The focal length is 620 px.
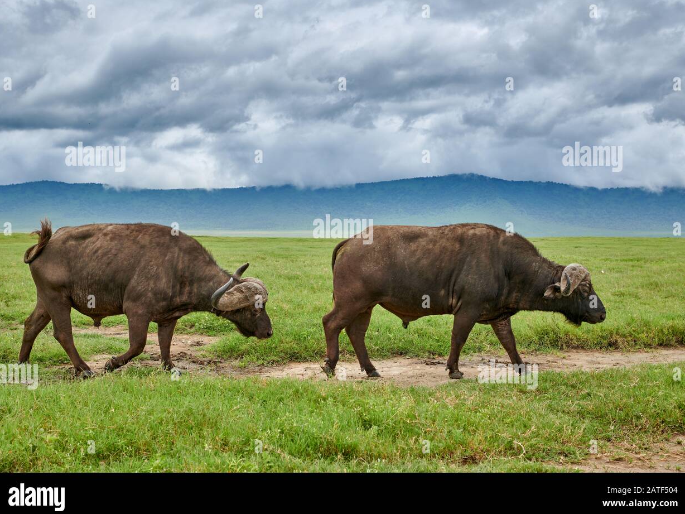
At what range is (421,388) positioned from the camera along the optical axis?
29.6 feet

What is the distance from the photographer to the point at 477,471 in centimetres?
585

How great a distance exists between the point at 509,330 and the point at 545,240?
2054 inches

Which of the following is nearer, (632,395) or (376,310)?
(632,395)

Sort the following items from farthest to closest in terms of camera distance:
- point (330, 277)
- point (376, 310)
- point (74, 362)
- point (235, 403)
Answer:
point (330, 277), point (376, 310), point (74, 362), point (235, 403)

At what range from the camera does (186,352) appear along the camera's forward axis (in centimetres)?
1220

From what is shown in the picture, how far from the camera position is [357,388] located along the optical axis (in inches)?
335

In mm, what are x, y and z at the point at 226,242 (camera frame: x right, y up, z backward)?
(-11409, 1429, -60758)

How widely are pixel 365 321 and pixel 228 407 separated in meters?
4.22

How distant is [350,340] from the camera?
1107 cm

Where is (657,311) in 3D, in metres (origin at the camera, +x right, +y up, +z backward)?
(7.94, -1.36, -15.51)

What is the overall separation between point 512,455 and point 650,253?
3503 centimetres

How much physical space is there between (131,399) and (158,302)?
2922 millimetres

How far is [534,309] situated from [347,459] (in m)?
6.06

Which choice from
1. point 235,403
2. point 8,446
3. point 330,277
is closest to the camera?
point 8,446

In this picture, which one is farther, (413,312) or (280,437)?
(413,312)

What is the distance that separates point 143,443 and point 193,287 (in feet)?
15.0

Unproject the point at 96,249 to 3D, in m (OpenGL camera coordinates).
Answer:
(-4.11, 0.12, -10.28)

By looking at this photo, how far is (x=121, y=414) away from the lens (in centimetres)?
687

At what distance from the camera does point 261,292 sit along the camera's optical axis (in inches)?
416

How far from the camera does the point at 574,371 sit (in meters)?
10.1

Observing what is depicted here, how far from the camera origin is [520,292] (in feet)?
35.9

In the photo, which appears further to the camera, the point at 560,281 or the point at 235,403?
the point at 560,281
